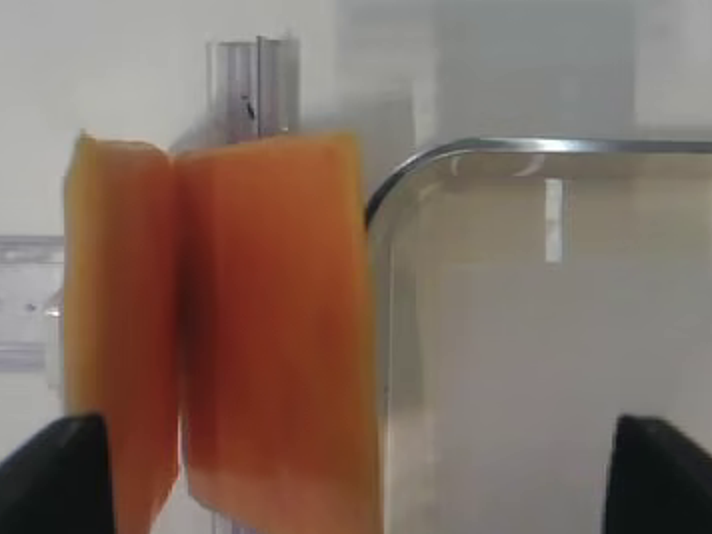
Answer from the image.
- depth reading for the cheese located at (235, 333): 20 cm
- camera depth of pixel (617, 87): 25 cm
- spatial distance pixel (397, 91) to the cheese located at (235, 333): 9 cm
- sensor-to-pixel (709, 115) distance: 25 cm
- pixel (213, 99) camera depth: 25 cm
